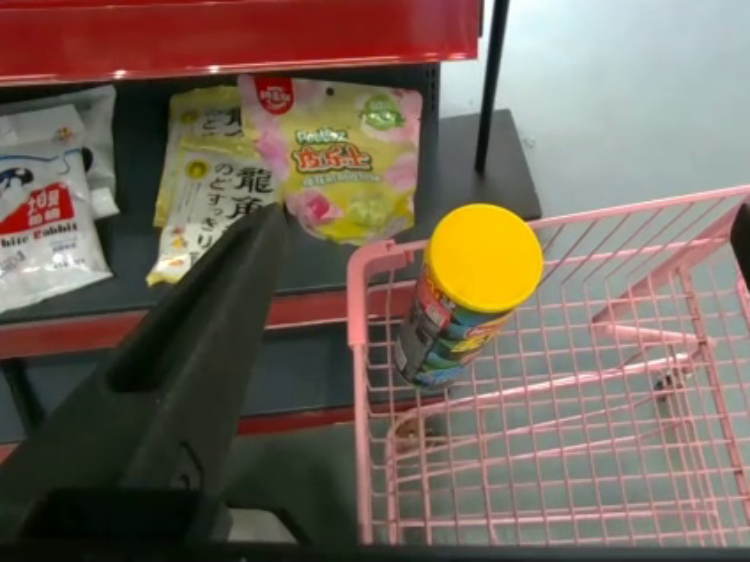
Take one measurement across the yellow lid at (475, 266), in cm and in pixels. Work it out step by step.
True span: about 6.1 cm
Edge pixels: (447, 295), (521, 221)
Span in pixels = sqrt((521 - 447)^2 + (295 - 221)^2) = 105 px
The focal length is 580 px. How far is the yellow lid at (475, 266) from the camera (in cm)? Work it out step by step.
Distance from the camera = focal length * true span / span in pixels = 580 * 6.1 / 105 = 33.7 cm
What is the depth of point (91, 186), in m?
0.641
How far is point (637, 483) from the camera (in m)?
1.025
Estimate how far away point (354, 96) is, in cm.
51.9
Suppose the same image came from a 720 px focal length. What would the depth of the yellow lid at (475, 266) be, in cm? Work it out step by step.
Distance from the camera = focal length * true span / span in pixels = 720 * 6.1 / 105 = 41.8 cm
